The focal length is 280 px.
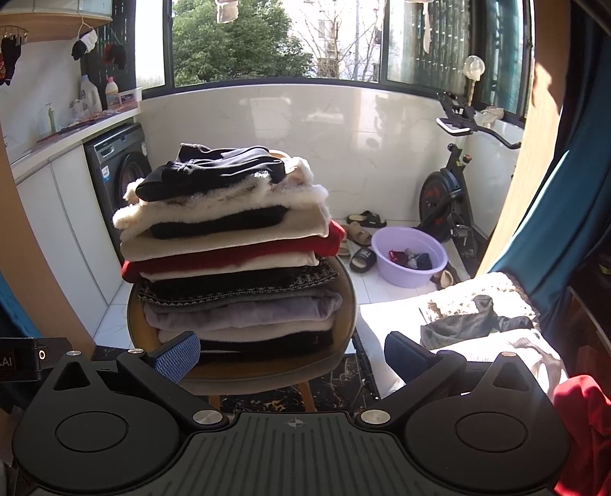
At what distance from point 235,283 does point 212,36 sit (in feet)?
5.935

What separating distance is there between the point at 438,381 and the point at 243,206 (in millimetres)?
537

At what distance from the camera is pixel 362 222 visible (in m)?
2.091

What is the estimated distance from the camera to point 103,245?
130.4 centimetres

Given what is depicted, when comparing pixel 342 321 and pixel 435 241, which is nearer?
pixel 342 321

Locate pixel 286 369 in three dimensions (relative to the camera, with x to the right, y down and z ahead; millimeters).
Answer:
(-18, 237, 638)

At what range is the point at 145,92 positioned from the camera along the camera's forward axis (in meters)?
1.534

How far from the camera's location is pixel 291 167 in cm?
59.8

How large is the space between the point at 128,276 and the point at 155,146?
59.46 inches

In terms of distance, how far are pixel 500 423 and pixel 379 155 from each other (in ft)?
6.653

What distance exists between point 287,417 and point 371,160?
2.023 meters

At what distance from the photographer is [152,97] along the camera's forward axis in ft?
5.092

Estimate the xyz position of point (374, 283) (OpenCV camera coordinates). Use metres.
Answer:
(0.458, 0.089, 1.588)

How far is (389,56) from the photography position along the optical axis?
145.1 cm

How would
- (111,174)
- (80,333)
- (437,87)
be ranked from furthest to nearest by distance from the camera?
(437,87) > (111,174) > (80,333)

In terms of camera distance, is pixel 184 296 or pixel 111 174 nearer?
pixel 184 296

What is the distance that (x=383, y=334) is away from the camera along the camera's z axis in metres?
0.650

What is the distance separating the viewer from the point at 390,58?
1459mm

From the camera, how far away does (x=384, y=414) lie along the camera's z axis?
0.058 meters

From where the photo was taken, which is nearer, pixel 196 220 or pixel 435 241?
pixel 196 220

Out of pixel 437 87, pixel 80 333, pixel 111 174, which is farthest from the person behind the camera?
pixel 437 87

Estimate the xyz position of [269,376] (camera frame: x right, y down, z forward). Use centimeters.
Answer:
(-5.7, 25.1, 62.7)

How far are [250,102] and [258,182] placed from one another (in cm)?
138.3
